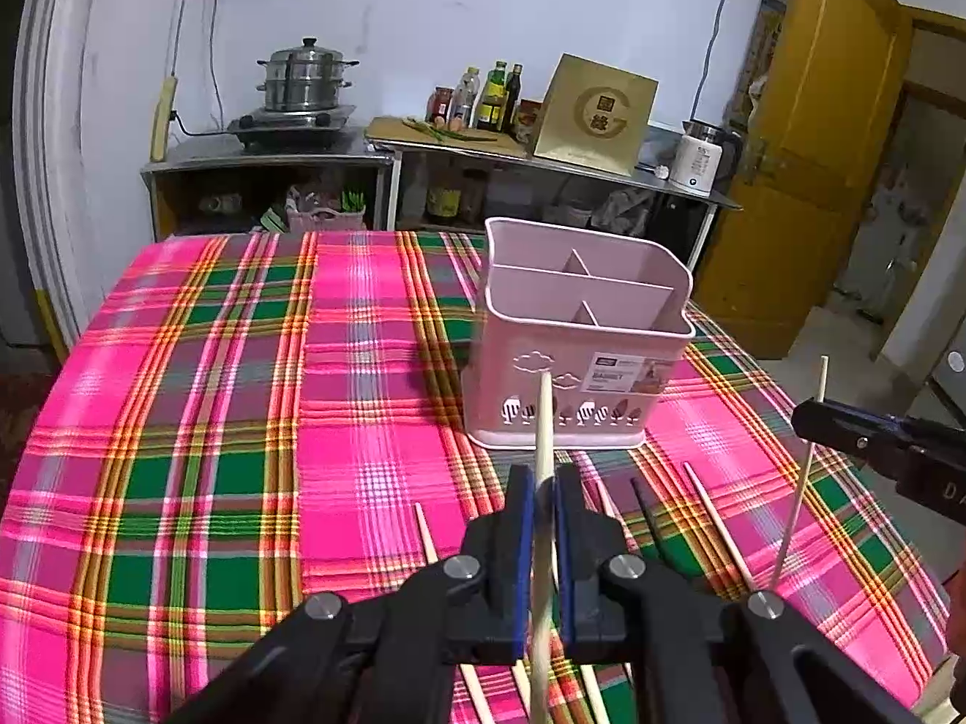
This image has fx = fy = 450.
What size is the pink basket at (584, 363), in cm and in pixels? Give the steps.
True size ≈ 17.1 cm
Opposite edges: (563, 451), (596, 232)
Size in pixels = √((596 − 563)² + (451 − 232)²) = 221 px
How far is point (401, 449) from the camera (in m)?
0.300
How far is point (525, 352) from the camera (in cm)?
28.1
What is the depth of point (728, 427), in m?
0.402
